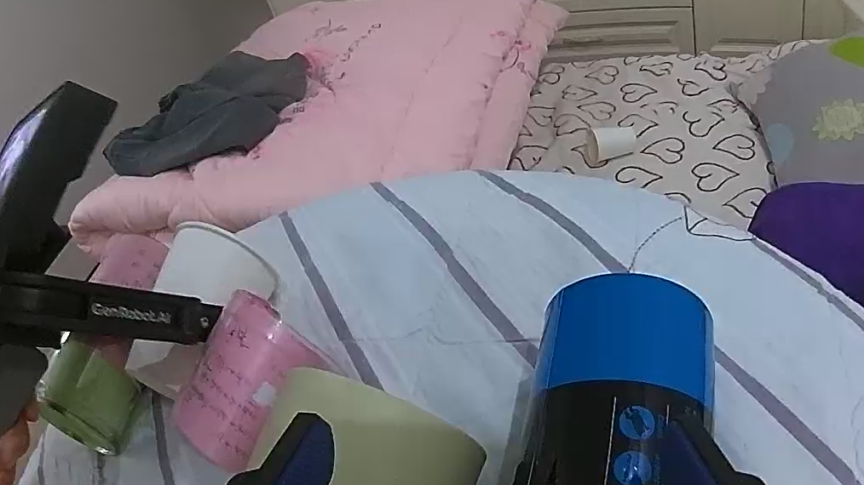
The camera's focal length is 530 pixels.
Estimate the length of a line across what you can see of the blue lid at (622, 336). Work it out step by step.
Actual size ~ 5.8 cm
Endpoints: (545, 328), (712, 346)
Apparent size = sqrt((712 - 545)**2 + (346 - 328)**2) = 168 px
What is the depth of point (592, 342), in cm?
16.3
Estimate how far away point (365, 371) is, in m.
0.254
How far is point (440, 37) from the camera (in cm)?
103.5
